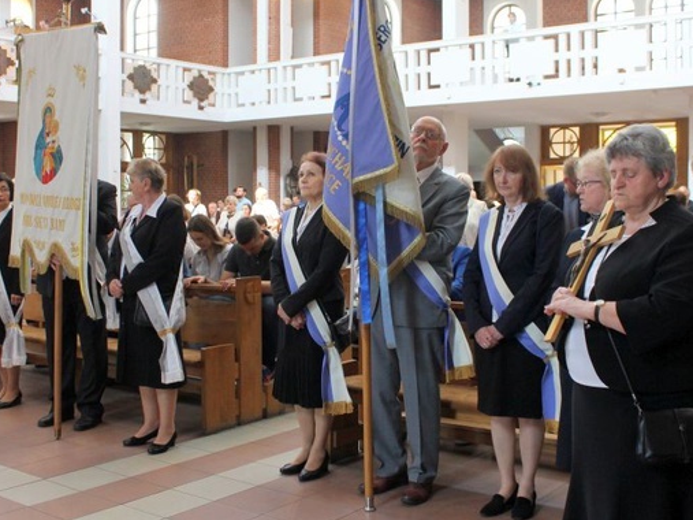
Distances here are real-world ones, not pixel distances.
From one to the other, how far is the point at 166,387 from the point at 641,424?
342 cm

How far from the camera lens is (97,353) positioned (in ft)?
19.6

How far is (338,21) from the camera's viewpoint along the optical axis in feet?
70.7

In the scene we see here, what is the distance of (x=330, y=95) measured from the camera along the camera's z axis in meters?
17.6

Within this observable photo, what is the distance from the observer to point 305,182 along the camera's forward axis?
4669 millimetres

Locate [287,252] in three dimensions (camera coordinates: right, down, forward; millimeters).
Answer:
(-312, -41, 4730)

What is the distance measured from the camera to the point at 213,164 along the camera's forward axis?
69.8 feet

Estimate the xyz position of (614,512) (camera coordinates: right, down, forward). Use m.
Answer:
(0.79, 0.74, 2.63)

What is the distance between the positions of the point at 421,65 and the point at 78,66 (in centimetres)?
1157

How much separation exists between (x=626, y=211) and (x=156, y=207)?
11.1ft

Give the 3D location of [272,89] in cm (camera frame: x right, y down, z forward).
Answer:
(-155, -357, 1859)

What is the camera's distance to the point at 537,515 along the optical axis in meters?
4.10

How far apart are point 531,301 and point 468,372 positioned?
62 cm

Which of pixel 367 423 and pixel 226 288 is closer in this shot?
pixel 367 423

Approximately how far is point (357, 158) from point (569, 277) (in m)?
1.51

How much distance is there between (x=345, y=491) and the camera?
14.8ft

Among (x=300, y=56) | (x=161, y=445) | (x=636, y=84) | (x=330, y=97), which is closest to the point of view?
(x=161, y=445)

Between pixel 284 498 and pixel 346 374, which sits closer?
pixel 284 498

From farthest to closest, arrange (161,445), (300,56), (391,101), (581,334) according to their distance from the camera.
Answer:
(300,56), (161,445), (391,101), (581,334)

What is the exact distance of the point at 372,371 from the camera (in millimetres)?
4413

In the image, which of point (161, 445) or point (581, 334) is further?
point (161, 445)

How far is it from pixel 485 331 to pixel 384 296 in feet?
1.74

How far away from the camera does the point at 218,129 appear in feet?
67.9
